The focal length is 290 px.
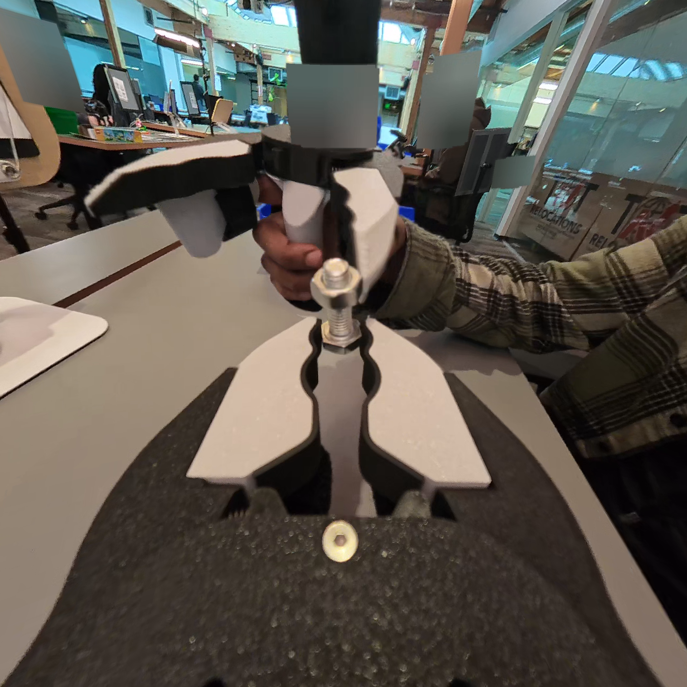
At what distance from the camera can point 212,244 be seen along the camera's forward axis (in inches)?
7.25

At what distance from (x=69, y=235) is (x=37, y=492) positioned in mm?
3025

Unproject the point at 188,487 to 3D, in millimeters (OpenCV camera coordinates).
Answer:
(-33, 30, 61)

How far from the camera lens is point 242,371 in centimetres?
9.3

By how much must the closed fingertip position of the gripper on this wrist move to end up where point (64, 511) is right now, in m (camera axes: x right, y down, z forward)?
(-0.180, 0.119, 0.043)

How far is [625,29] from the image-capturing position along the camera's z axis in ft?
8.921

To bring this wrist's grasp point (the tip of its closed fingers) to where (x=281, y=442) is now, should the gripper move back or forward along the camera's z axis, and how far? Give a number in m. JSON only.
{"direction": "back", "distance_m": 0.073}

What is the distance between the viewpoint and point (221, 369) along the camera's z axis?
30.6 cm

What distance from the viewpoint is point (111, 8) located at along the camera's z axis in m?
4.831

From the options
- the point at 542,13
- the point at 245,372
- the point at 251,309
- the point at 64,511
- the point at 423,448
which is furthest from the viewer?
the point at 542,13

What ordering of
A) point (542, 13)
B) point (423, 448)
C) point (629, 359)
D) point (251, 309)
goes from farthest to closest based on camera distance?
point (542, 13)
point (251, 309)
point (629, 359)
point (423, 448)

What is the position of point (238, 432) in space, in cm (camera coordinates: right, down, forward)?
(-2.6, 2.2, 7.2)

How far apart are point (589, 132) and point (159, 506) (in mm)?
4573

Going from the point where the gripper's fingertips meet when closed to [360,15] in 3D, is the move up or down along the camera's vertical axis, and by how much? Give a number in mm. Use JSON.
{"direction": "up", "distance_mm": 154}

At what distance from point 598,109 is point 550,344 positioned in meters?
4.272

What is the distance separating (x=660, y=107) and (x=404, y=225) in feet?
12.775

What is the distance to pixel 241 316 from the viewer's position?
393mm

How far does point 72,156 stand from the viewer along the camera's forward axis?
1.835 meters

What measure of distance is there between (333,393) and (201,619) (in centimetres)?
25.9

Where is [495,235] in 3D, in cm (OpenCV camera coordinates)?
(215.2, -152.9, 408.4)

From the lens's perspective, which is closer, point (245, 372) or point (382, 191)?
point (245, 372)

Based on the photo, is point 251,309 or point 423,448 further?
point 251,309

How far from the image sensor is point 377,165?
0.541 ft

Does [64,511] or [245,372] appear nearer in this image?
[245,372]

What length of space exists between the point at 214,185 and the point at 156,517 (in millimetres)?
162

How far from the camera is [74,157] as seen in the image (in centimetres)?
183.9

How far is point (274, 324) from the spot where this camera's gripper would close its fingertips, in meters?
0.260
